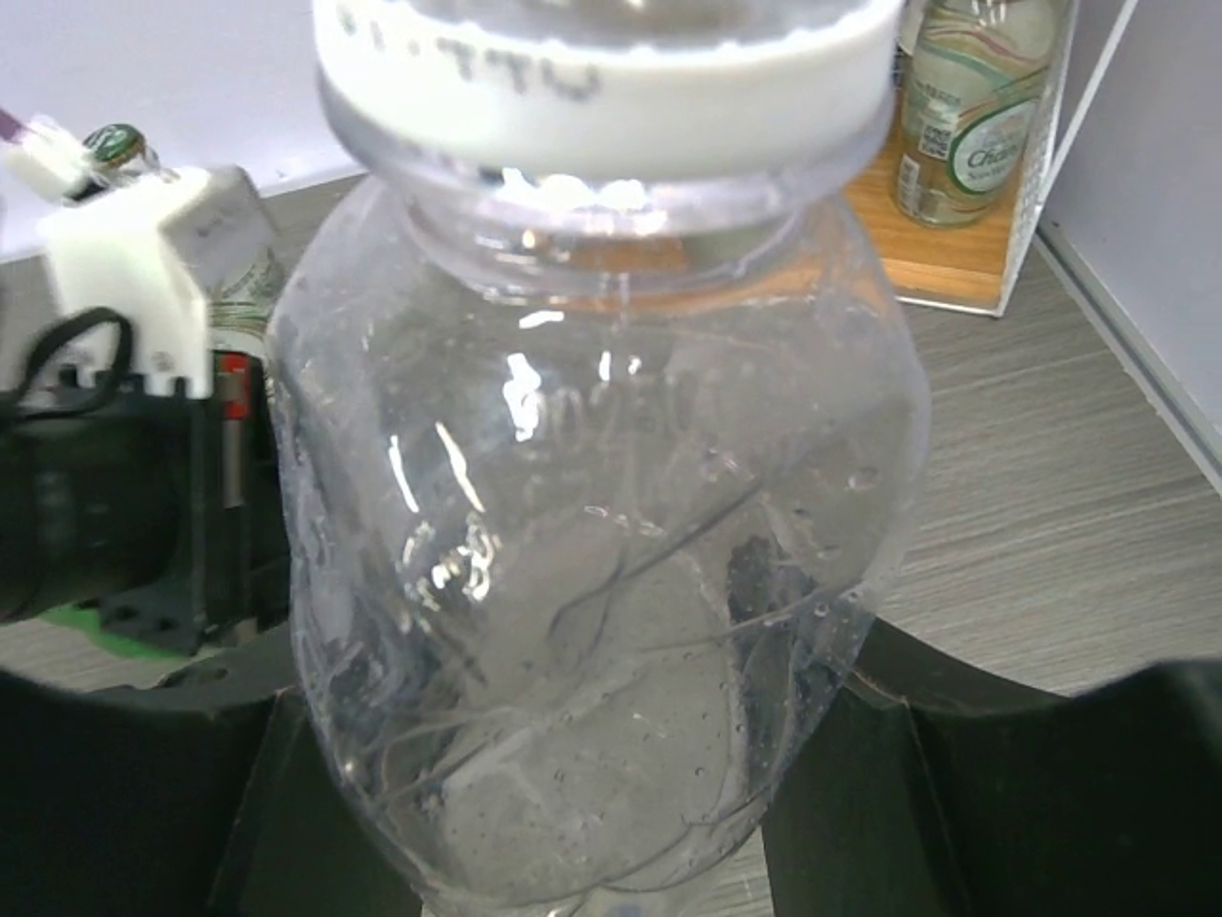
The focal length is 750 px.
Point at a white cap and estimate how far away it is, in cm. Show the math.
Pixel: (44, 153)
Edges: (25, 183), (72, 136)
Span in pixels = √((72 − 25)² + (183 − 136)²) = 66 px
Real span ≈ 2.0 cm
Depth = focal length × real span ÷ span in pixels = 750 × 2.0 ÷ 66 = 22.7 cm
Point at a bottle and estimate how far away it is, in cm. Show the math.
Pixel: (978, 71)
Edges: (905, 88), (1032, 123)
Span in pixels = √((1032 − 905)² + (123 − 88)²) = 132 px
Real span ≈ 6.6 cm
Depth = focal length × real span ÷ span in pixels = 750 × 6.6 ÷ 132 = 37.5 cm
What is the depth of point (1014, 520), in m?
0.351
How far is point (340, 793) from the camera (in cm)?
8.0
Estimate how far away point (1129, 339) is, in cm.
39.4
